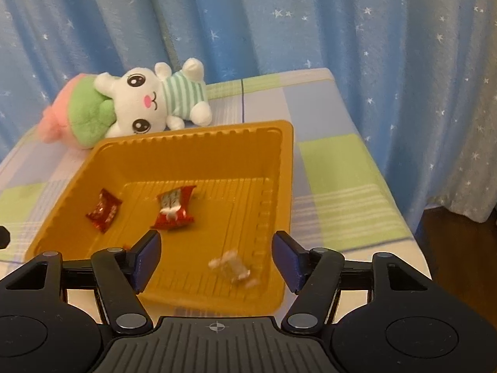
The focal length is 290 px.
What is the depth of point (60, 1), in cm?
56.1
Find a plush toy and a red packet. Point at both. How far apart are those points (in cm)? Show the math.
Plush toy: at (151, 101), depth ≈ 44.9 cm
Red packet: at (172, 216), depth ≈ 31.4 cm
Difference across the image ≈ 16.7 cm
Depth difference = 44.9 − 31.4 = 13.5 cm
Distance = √(difference across the image² + depth difference²) = √(16.7² + 13.5²) = 21.5 cm
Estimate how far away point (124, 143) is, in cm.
38.9
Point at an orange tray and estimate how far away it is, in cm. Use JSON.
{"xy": [240, 166], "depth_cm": 35.6}
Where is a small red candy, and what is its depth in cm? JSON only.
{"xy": [105, 212], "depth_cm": 35.9}
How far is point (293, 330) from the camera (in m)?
0.055
